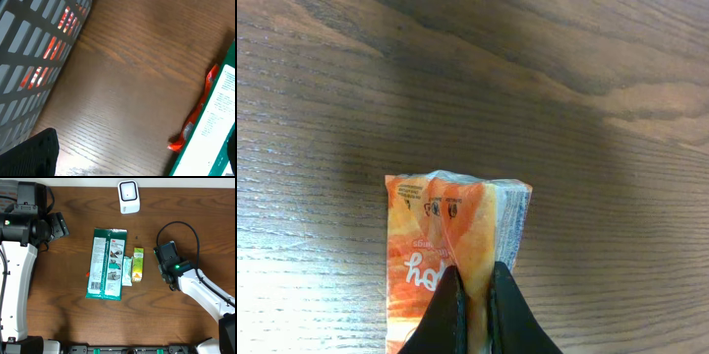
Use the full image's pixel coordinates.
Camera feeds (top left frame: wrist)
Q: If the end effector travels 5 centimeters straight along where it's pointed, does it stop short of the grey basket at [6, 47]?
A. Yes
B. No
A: A
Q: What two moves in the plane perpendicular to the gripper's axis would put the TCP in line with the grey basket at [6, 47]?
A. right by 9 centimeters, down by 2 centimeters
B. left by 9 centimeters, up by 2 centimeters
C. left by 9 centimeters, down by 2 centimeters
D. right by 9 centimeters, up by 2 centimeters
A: B
